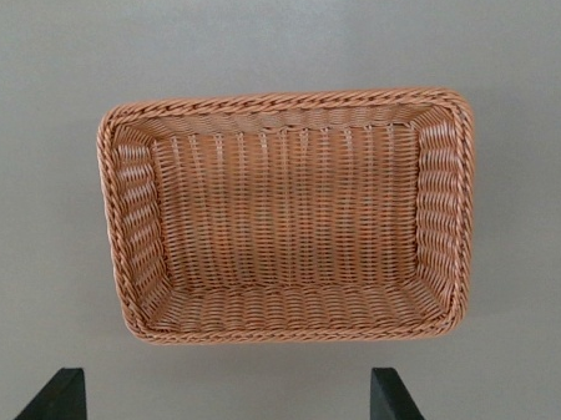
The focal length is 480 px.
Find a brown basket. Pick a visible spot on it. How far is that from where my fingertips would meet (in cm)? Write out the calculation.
Where the fingertips would meet: at (229, 378), depth ~ 16.4 cm
Brown basket: at (287, 104), depth ~ 42.9 cm
Ahead = object depth - fingertip depth = 42.9 - 16.4 = 26.5 cm
Right of the fingertips ~ 3.5 cm
Down from the fingertips ~ -14.4 cm
Straight-line distance = sqrt(ahead**2 + right**2 + down**2) = sqrt(26.5**2 + 3.5**2 + (-14.4)**2) = 30.4 cm
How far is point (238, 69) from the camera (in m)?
0.486
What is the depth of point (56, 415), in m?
0.129
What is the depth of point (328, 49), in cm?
47.8
